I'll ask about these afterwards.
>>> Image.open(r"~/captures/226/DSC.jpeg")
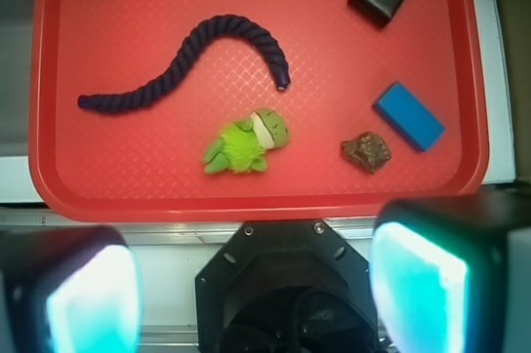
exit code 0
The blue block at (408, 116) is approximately 0.03 meters in width.
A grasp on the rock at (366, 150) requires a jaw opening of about 0.03 meters.
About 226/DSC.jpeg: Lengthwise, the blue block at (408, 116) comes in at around 0.06 meters.
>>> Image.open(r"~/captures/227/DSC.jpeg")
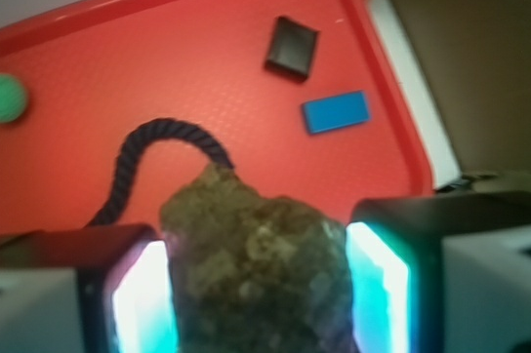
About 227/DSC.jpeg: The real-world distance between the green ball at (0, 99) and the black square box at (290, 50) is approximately 0.25 meters.
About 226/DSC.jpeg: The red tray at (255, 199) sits 0.28 meters from the camera.
